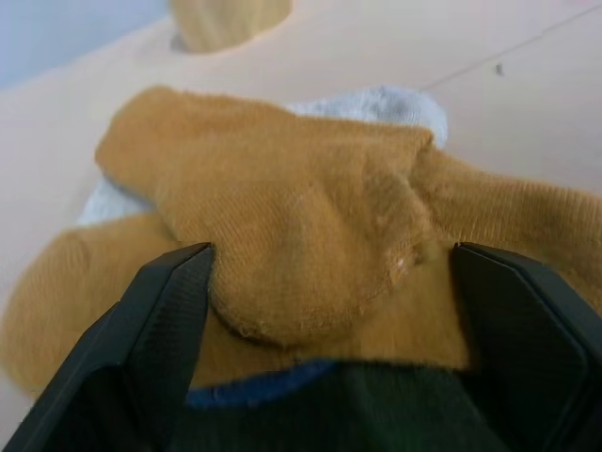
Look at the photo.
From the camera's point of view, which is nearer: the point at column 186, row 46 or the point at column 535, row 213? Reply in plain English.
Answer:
Comparing how far the point at column 186, row 46 and the point at column 535, row 213 are from the camera, the nearer is the point at column 535, row 213.
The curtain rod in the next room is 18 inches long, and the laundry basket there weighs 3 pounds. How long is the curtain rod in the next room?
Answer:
18 inches
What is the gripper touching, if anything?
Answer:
Its dark fingers appear to be touching the mustard-brown fabric, one on either side of a bunched fold.
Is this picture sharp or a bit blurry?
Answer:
It is a bit blurry and soft, especially toward the background.
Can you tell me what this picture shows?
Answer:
Two dark gripper fingers reach toward a crumpled pile of mustard-brown, grey, blue and dark green fabric on a pale surface, with part of a yellowish object behind it.
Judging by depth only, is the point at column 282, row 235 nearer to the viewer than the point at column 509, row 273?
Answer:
no
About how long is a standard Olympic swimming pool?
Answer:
An Olympic swimming pool is 50 metres long.
